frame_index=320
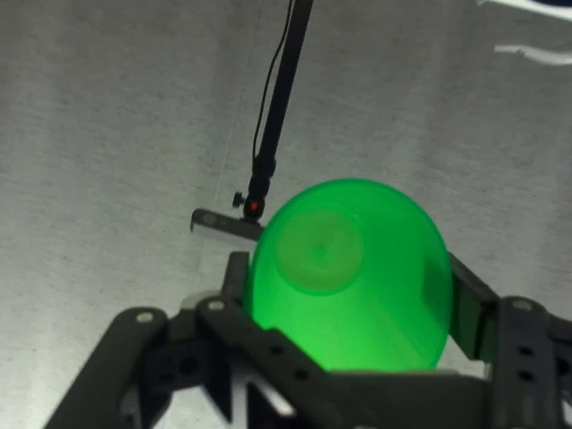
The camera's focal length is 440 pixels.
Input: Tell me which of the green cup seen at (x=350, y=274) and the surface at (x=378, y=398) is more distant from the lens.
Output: The green cup seen at (x=350, y=274)
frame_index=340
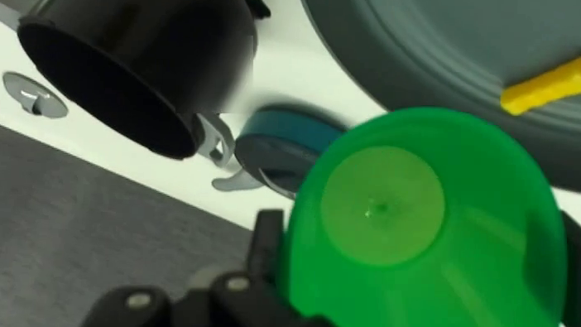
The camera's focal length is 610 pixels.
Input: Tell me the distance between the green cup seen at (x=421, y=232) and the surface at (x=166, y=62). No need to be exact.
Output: 0.18 m
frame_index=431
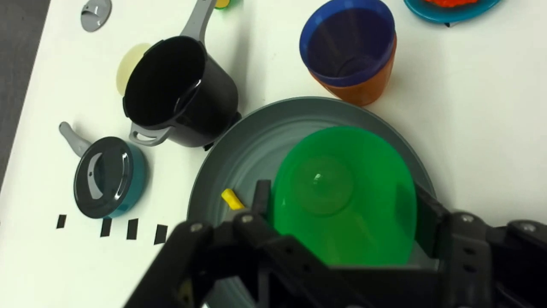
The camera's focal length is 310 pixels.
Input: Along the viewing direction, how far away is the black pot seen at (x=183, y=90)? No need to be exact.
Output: 0.42 m
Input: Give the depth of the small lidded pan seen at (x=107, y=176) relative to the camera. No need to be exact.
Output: 0.41 m
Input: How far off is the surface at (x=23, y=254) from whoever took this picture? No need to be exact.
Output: 0.49 m
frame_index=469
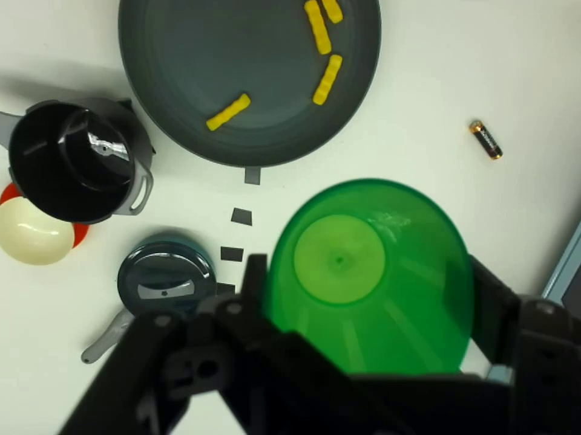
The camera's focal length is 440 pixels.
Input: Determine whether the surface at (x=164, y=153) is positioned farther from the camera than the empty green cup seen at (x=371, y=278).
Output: Yes
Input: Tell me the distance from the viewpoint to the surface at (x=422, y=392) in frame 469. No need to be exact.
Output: 0.09 m
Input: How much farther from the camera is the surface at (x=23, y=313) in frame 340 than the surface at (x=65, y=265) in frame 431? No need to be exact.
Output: 0.77 m
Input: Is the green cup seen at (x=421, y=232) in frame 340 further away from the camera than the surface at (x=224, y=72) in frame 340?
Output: No
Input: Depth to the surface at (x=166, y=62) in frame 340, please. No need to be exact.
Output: 0.30 m
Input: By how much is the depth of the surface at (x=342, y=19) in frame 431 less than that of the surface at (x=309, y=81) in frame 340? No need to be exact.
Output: 0.13 m
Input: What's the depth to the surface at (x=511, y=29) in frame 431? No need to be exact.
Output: 0.29 m
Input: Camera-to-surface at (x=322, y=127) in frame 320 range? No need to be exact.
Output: 1.03 m
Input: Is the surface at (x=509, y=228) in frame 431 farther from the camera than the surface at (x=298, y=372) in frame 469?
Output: Yes
